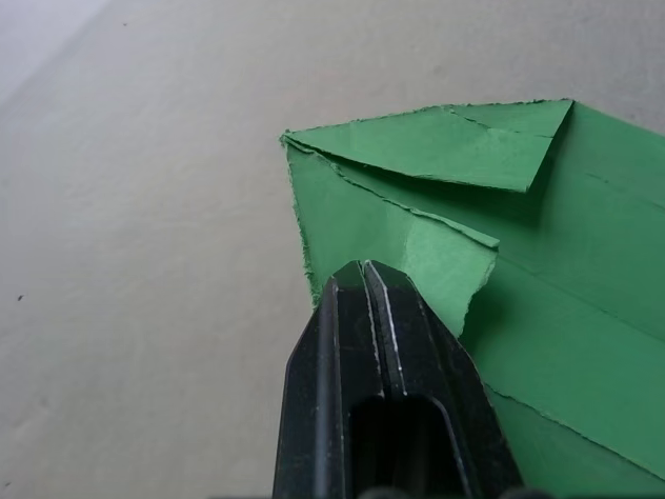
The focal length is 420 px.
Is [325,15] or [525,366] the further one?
[325,15]

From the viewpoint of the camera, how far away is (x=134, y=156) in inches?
5.13

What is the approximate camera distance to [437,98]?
13.2 cm

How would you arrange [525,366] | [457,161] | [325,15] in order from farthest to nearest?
[325,15] → [457,161] → [525,366]

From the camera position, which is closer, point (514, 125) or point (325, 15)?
point (514, 125)

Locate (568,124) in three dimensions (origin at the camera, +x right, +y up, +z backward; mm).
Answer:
(69, 36, -120)

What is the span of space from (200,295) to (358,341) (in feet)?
0.193

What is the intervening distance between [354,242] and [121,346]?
0.064 metres

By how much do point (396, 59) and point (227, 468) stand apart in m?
0.132

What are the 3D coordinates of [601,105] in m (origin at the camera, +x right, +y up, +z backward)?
(0.083, 0.044, -0.126)

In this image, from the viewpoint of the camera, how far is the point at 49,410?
3.79 inches

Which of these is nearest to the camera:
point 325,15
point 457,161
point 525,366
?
point 525,366

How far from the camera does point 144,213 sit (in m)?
0.120

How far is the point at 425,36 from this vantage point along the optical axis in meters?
0.146

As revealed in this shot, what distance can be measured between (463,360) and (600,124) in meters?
0.096

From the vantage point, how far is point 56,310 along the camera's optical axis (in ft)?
0.353

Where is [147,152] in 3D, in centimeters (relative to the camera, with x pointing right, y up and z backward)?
(-5.9, 3.1, -13.1)

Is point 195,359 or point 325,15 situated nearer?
point 195,359

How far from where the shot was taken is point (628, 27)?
141 mm

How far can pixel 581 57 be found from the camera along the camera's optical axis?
0.136 m

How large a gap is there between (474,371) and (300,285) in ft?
0.177

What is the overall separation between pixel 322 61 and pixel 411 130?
46 millimetres

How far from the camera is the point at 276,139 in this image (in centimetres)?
13.0
